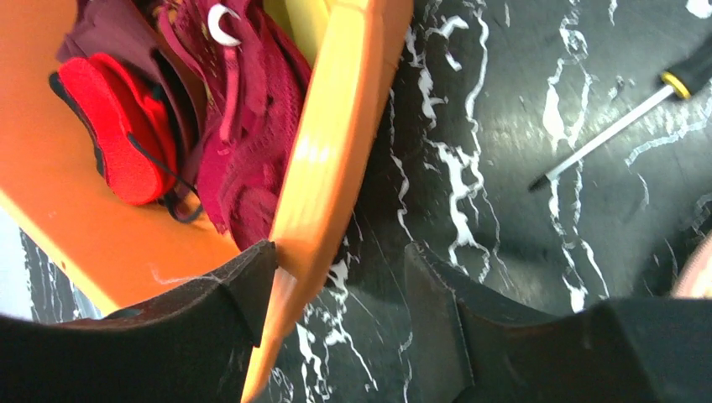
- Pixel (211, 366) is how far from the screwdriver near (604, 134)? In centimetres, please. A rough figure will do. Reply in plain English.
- The screwdriver near (604, 134) and pixel (211, 366) are 20 centimetres apart.
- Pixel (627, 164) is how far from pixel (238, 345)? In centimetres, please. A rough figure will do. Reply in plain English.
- Pixel (238, 345) and pixel (627, 164) are 19 centimetres apart.
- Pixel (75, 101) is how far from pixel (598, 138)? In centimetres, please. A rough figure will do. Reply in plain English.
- Pixel (598, 138) and pixel (75, 101) are 38 centimetres apart.
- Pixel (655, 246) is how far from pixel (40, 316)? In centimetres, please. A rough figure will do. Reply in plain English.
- Pixel (40, 316) and pixel (655, 246) are 78 centimetres apart.
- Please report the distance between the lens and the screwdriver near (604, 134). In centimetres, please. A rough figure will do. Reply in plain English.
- The distance from the camera to the screwdriver near (604, 134) is 18 centimetres.
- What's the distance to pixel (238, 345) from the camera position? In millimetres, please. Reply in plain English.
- Pixel (238, 345) sits 99 millimetres from the camera.
